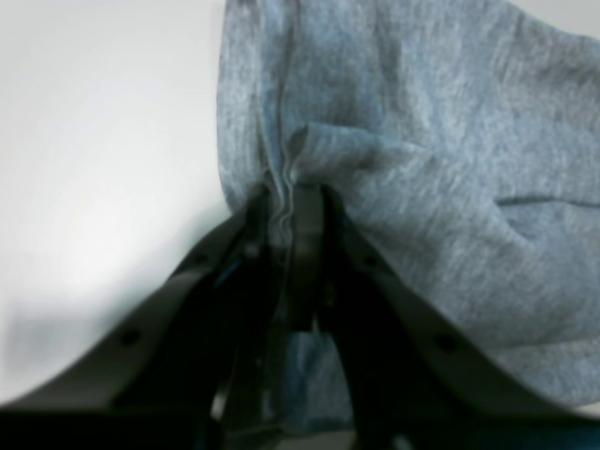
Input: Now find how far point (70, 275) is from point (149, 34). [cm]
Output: 9 cm
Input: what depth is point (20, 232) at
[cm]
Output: 11 cm
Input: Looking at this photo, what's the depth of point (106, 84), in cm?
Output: 12 cm
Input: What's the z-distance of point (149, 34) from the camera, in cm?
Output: 12 cm
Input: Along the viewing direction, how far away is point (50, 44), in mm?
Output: 110 mm
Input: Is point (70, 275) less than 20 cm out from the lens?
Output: yes
